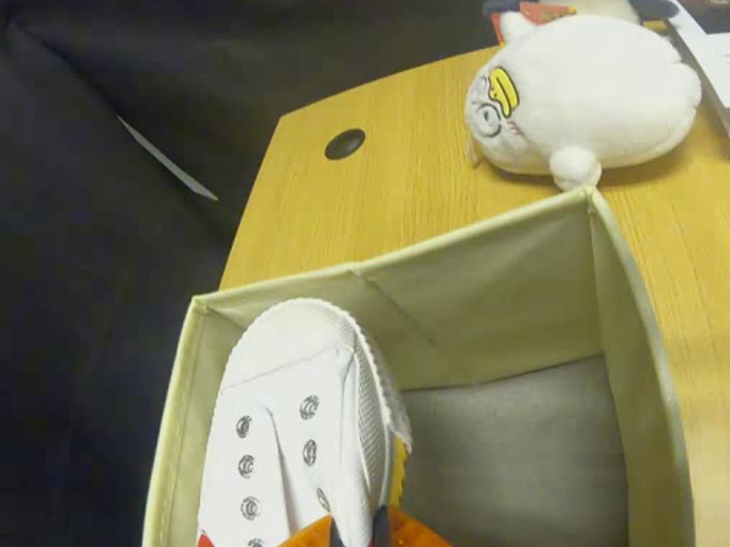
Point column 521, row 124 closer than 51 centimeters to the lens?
Yes.
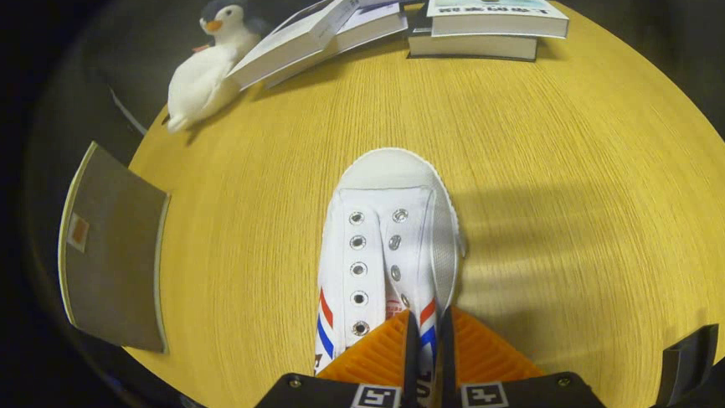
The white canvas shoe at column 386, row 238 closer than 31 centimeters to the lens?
Yes.
